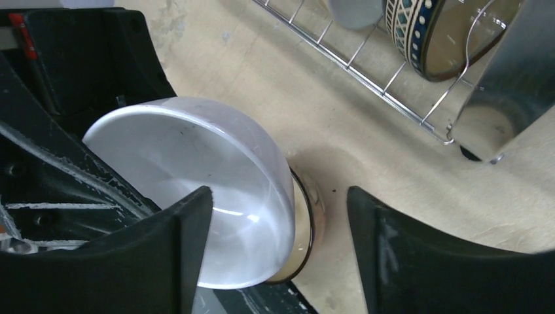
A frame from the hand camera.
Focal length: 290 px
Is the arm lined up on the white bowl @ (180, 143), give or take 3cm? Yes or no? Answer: No.
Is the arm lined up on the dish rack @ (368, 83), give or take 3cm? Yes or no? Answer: No.
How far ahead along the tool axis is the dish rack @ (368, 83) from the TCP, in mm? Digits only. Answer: 109
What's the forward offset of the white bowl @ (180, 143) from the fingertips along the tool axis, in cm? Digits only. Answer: 2.2
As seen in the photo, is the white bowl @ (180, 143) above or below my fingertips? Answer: Above.
